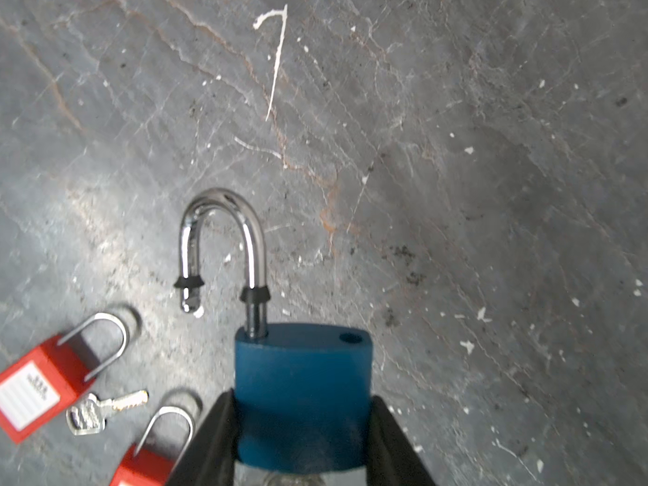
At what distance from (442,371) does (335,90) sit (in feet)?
0.67

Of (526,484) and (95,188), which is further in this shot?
(526,484)

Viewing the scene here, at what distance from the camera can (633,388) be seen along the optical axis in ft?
0.90

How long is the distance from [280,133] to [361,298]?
121mm

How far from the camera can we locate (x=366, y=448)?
89mm

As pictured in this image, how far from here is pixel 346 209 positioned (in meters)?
0.22

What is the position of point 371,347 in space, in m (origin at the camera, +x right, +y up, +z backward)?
(0.012, -0.026, -0.087)

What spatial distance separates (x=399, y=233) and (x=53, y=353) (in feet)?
0.76

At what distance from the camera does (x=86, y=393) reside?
20.3cm

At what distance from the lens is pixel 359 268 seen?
226 millimetres

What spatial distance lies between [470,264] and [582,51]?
0.16 meters

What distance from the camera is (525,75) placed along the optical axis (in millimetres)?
232

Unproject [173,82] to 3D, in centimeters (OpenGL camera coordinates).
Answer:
(-9.7, 9.6, -19.2)

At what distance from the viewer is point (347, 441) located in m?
0.09

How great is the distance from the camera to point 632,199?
257mm

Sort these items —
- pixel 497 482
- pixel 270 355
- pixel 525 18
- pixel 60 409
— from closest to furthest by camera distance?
1. pixel 270 355
2. pixel 60 409
3. pixel 525 18
4. pixel 497 482

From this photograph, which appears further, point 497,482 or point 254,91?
point 497,482
